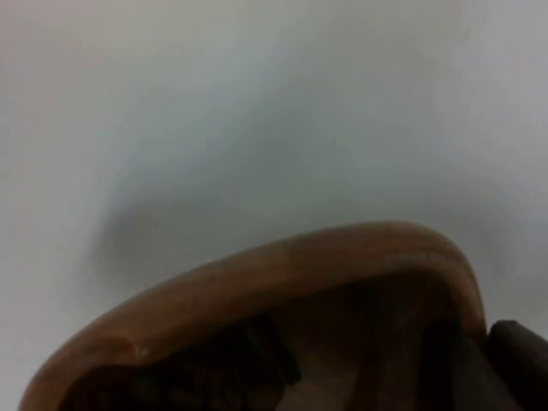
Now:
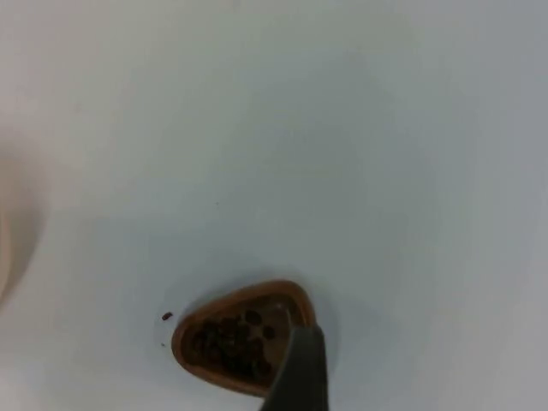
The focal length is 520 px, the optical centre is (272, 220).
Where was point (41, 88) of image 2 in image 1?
out of view
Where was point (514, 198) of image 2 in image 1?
out of view
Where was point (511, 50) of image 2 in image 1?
out of view
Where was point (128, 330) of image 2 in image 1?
out of view
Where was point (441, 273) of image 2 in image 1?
out of view
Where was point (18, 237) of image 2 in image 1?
out of view
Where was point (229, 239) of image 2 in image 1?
[242, 82]
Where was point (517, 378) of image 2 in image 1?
out of view
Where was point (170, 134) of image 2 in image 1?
out of view
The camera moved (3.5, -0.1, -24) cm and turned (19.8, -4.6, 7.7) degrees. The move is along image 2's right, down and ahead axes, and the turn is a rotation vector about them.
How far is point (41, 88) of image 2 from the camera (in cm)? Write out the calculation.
In image 1: out of view, so can't triangulate
Depth by eye: about 41.4 cm
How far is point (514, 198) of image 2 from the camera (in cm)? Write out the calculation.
In image 1: out of view, so can't triangulate
Depth by eye: about 40.5 cm
